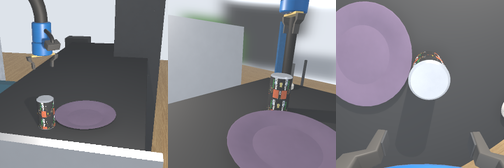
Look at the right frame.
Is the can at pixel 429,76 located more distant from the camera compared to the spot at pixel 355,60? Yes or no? No.
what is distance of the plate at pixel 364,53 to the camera Roughly 32 cm.
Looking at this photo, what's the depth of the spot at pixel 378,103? Roughly 35 cm.
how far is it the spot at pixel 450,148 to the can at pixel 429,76 Roughly 31 cm.
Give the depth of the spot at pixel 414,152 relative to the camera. Roughly 43 cm.
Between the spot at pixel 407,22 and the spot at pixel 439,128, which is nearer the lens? The spot at pixel 407,22.
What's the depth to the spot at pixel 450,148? Roughly 42 cm.
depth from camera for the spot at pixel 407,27 Roughly 30 cm.
